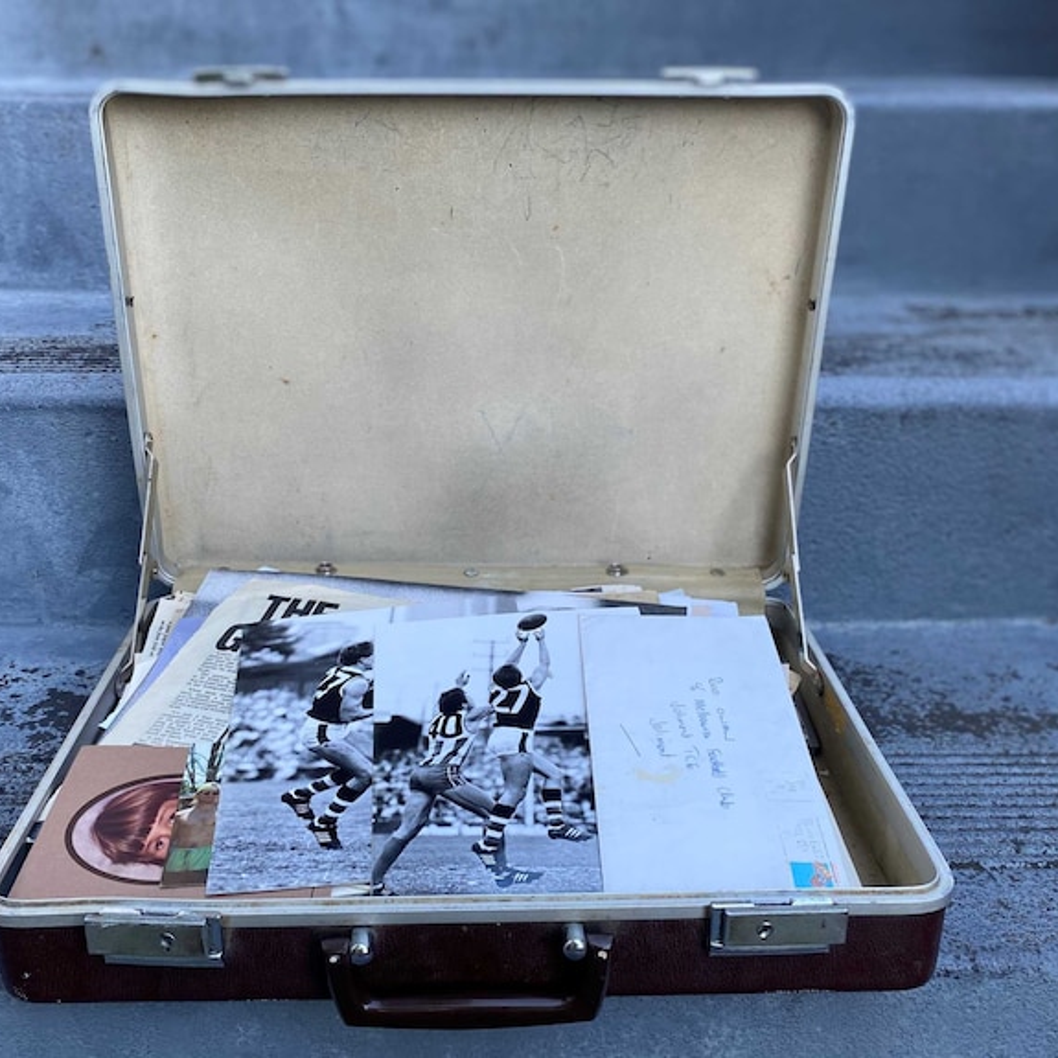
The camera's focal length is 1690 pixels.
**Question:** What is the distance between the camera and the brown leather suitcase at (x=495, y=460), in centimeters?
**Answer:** Depth: 104.0 cm.

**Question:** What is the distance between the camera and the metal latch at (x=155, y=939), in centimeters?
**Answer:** Depth: 74.1 cm.

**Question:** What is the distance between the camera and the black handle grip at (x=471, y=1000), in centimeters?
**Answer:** Depth: 74.6 cm.

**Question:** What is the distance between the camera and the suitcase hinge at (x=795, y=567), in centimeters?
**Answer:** Depth: 98.8 cm.

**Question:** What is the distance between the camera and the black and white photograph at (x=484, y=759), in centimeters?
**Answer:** Depth: 85.0 cm.

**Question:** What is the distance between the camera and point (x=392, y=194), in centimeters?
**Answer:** Depth: 96.9 cm.

